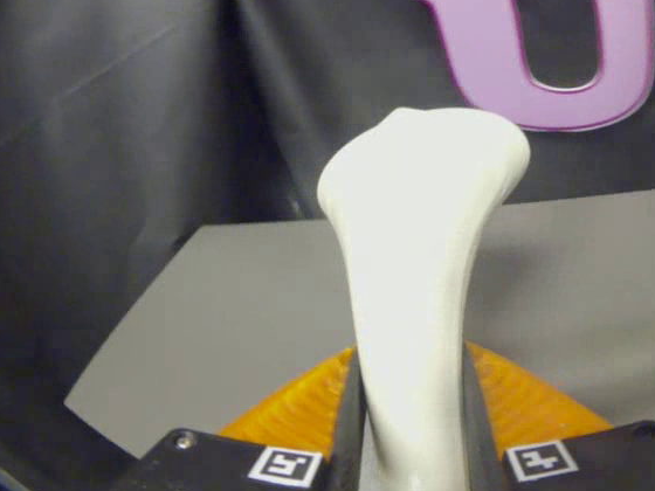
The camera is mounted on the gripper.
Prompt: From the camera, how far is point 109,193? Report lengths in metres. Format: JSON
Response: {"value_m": 0.434}

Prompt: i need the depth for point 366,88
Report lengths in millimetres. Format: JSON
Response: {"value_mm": 511}

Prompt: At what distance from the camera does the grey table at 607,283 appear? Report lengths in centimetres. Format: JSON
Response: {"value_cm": 20.4}

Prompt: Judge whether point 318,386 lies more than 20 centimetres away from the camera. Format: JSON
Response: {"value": false}

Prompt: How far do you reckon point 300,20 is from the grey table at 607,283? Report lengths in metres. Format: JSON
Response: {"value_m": 0.510}

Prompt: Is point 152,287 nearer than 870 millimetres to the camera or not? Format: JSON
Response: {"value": true}

